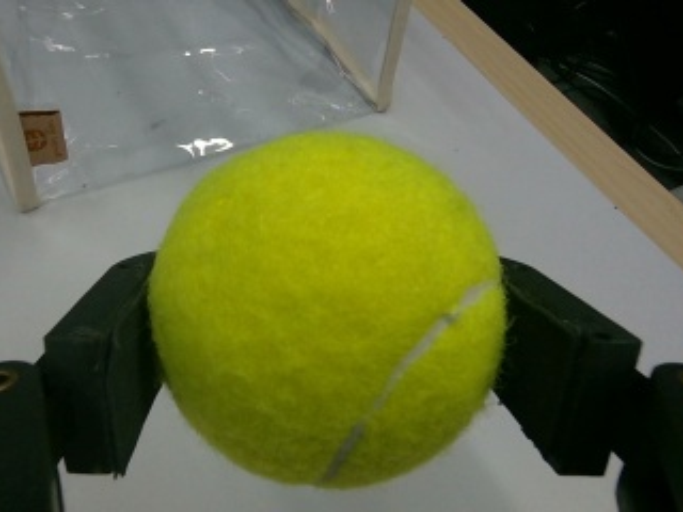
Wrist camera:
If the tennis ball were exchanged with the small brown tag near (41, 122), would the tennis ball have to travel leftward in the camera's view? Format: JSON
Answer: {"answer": "yes"}
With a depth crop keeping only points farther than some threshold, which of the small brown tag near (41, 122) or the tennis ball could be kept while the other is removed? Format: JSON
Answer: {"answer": "the small brown tag"}
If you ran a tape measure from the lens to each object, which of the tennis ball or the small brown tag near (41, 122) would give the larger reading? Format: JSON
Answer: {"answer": "the small brown tag"}
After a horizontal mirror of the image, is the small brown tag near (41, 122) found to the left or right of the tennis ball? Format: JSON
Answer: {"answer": "right"}
